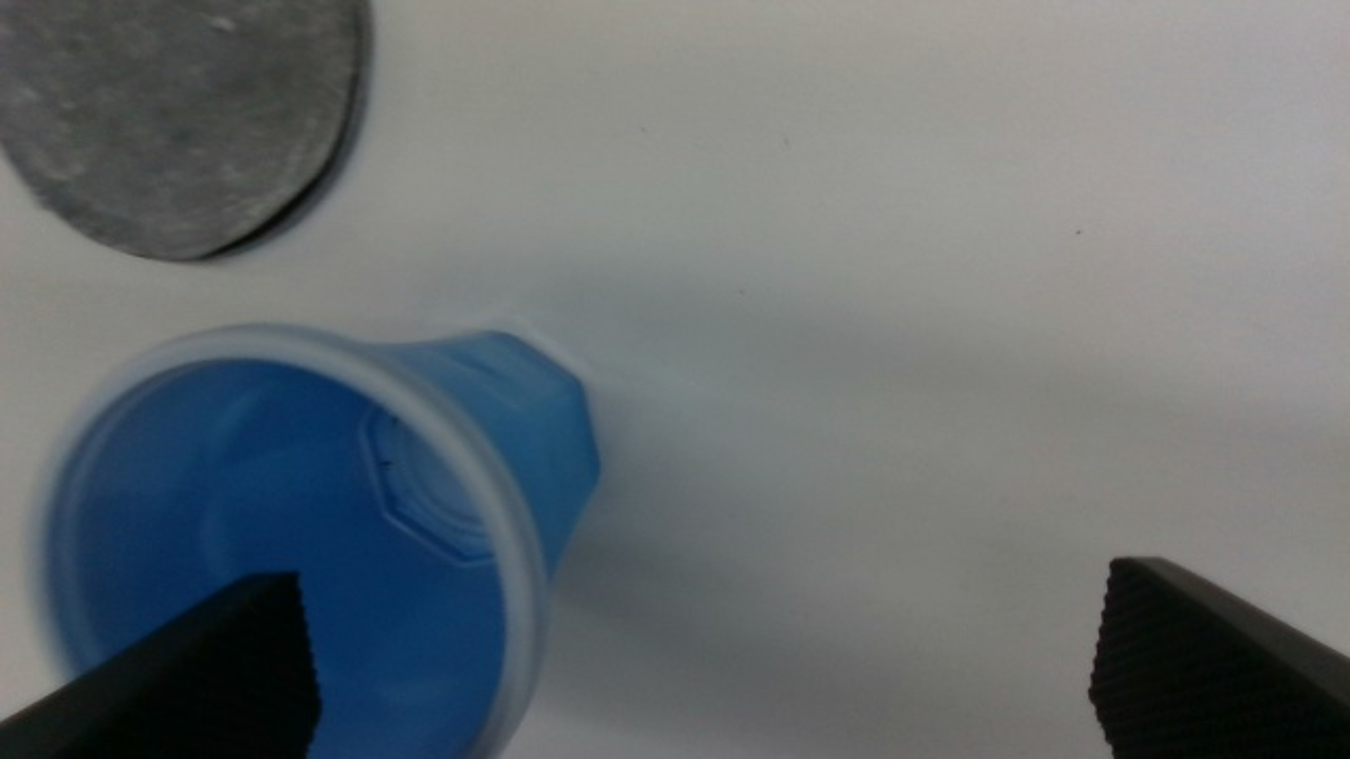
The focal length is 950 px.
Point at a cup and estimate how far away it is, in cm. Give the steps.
Pixel: (283, 450)
Opposite edges: (48, 532), (562, 551)
Span in the image = √((562 − 48)² + (551 − 532)²) = 514 px
Real span ≈ 8.7 cm
Depth = focal length × real span / span in the image = 950 × 8.7 / 514 = 16.1 cm
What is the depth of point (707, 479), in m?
0.191
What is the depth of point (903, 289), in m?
0.177
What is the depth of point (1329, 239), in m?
0.164
